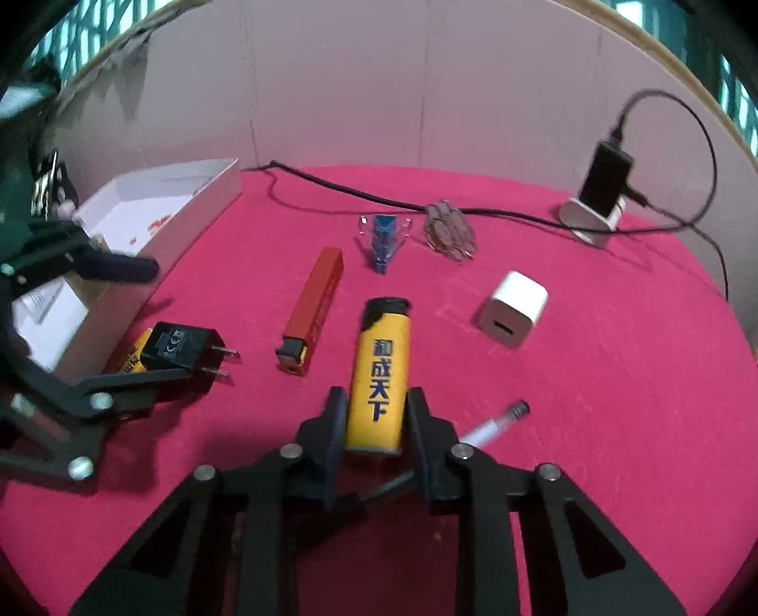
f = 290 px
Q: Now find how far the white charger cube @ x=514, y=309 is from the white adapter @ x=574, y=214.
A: 6.8 in
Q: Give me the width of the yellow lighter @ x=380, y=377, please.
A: 0.9 in
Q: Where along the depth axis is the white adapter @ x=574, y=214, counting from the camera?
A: 8.5 in
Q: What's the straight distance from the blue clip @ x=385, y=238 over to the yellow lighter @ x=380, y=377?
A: 3.3 in
